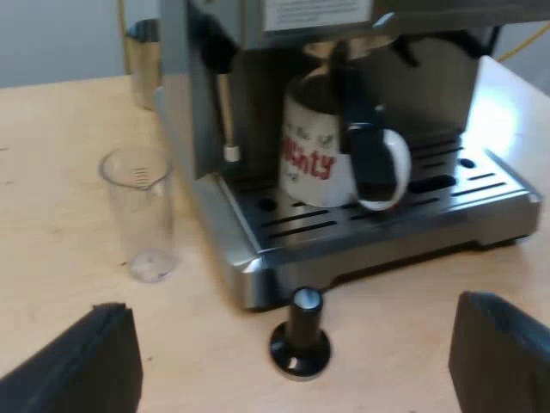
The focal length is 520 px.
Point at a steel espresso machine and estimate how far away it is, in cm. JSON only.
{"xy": [228, 122], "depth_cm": 44.1}
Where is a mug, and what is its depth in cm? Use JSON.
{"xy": [318, 174], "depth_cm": 43.8}
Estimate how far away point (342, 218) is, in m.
0.455
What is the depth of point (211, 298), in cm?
44.7
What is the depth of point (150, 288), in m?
0.450
